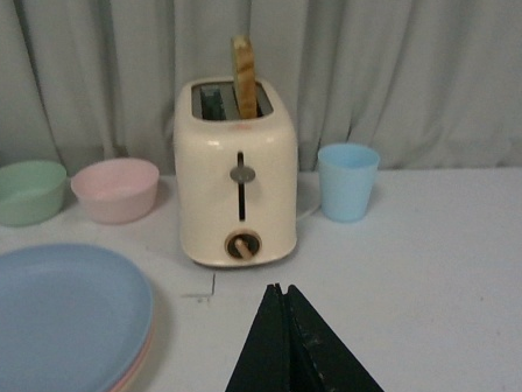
Question: Looking at this photo, what's the depth of the small pink bowl at pixel [120, 201], in centimeters? Just the number.
Answer: 60.1

Question: Between the green bowl at pixel [32, 181] and the cream toaster, what's closest to the camera?
Answer: cream toaster

Question: Quick one: is the small pink bowl at pixel [120, 201] under 20 centimetres wide?
Answer: Yep

Question: Between the green bowl at pixel [32, 181] and the small pink bowl at pixel [120, 201], what's the distance, in centimeters? Just the number.
Answer: 17.6

